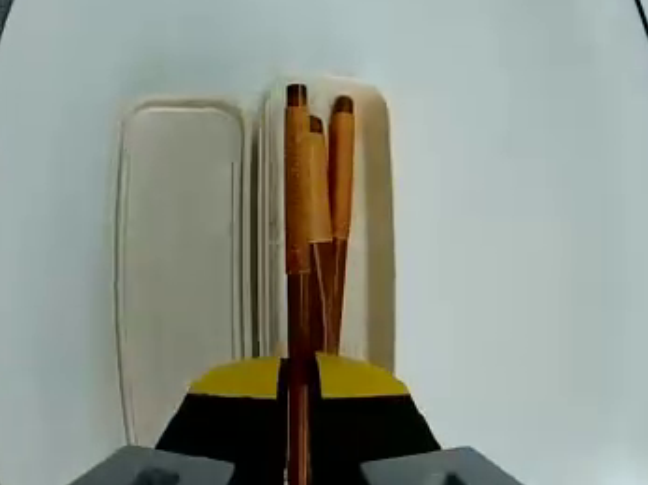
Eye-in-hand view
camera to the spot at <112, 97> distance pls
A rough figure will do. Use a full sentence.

Looking through the camera, the spot at <112, 97> is about 15cm away.

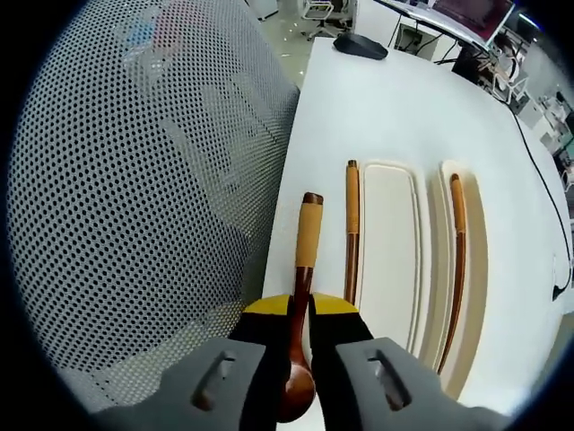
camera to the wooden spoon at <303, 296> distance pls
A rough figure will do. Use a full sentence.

Looking through the camera, the wooden spoon at <303, 296> is about 11cm away.

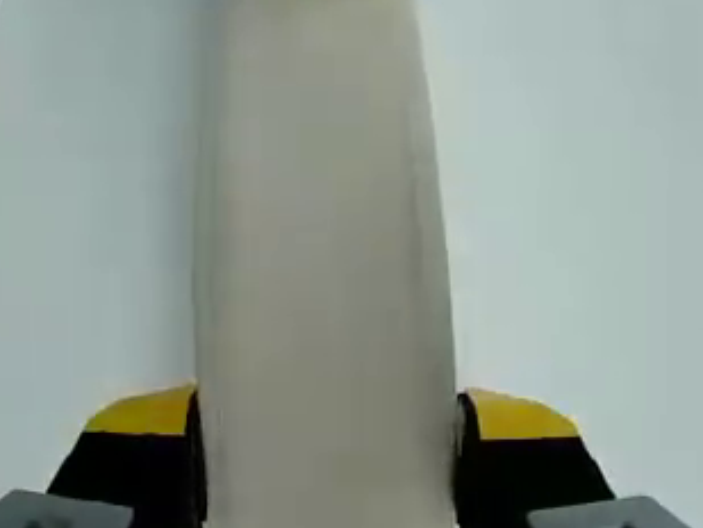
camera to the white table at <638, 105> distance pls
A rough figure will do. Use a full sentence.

Looking through the camera, the white table at <638, 105> is about 16cm away.

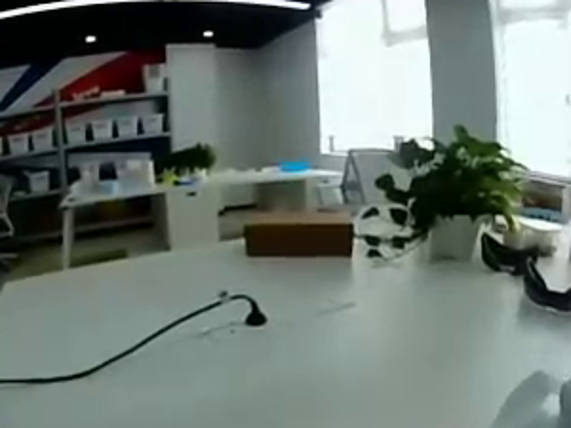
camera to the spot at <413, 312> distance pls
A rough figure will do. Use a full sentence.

Looking through the camera, the spot at <413, 312> is about 73cm away.

